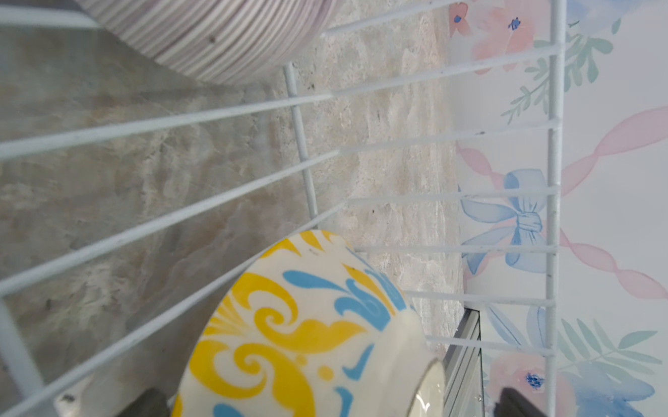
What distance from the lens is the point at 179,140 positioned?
0.128m

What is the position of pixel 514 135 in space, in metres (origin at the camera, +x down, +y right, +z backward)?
(-0.091, 0.241, -0.454)

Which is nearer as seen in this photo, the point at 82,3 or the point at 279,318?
the point at 82,3

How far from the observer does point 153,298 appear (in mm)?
122

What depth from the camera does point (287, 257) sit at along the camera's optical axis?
12.0 centimetres

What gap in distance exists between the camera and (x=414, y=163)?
0.315 meters

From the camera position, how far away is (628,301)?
0.433 m

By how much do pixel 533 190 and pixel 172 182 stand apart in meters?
0.427

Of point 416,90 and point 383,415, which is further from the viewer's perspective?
point 416,90

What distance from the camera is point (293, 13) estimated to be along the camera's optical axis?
0.091 metres

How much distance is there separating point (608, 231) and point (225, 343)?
496mm

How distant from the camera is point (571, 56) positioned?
397 mm

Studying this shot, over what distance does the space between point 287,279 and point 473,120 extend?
0.443 metres

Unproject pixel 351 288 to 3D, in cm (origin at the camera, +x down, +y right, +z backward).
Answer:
(2.6, 0.6, -11.5)

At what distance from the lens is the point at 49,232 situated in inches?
3.81

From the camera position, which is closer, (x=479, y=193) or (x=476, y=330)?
(x=479, y=193)

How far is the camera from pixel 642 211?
0.398m

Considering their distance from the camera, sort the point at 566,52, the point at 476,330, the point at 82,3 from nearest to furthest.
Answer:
the point at 82,3 → the point at 566,52 → the point at 476,330

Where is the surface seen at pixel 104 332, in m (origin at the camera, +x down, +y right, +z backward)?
(0.038, -0.075, -0.109)

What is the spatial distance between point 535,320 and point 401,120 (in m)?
0.402

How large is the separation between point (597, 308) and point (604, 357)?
7.1cm

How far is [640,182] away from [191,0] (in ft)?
1.636

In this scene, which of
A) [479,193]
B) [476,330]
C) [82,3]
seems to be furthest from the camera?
[476,330]
